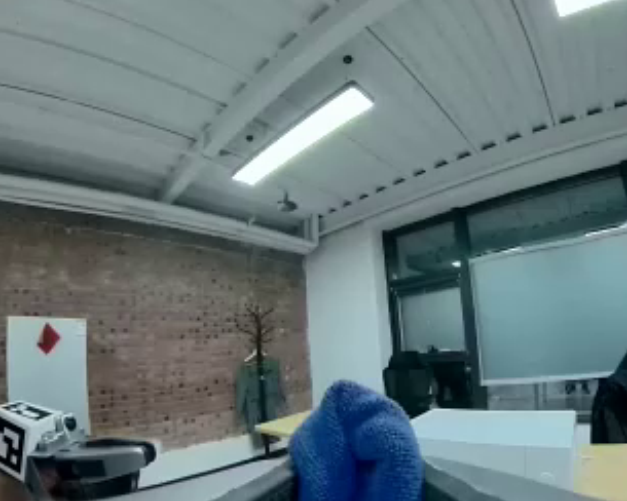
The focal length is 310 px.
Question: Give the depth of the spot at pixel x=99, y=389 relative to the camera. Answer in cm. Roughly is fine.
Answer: 244 cm.

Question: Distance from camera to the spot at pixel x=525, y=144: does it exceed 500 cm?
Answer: No.

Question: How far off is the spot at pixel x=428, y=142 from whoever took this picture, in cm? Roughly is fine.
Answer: 283 cm.

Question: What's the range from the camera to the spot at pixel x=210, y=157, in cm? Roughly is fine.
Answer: 257 cm.

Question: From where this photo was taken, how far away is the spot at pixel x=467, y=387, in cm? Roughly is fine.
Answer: 290 cm.

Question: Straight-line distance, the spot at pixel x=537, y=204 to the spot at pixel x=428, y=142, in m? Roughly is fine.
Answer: 1.39 m.

